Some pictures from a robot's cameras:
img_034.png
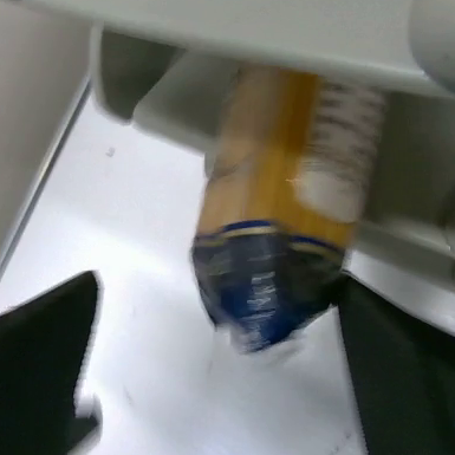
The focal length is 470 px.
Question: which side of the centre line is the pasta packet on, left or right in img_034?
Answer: Right

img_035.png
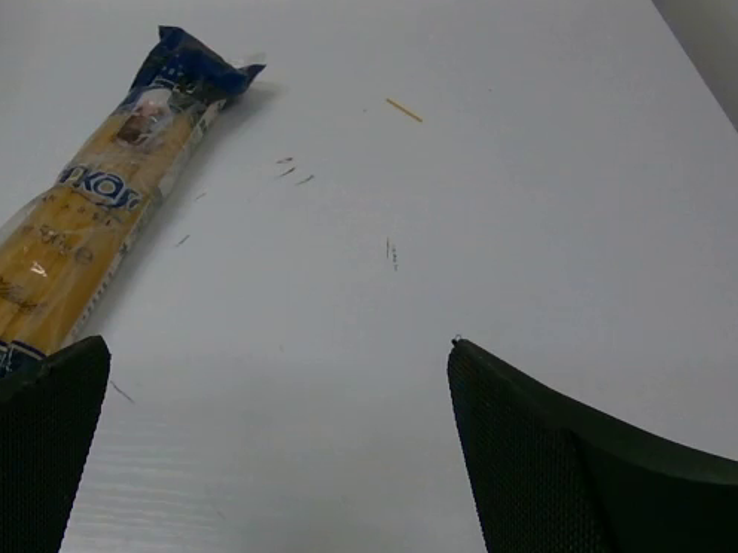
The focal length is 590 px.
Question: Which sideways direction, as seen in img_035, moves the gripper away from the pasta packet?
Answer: Right

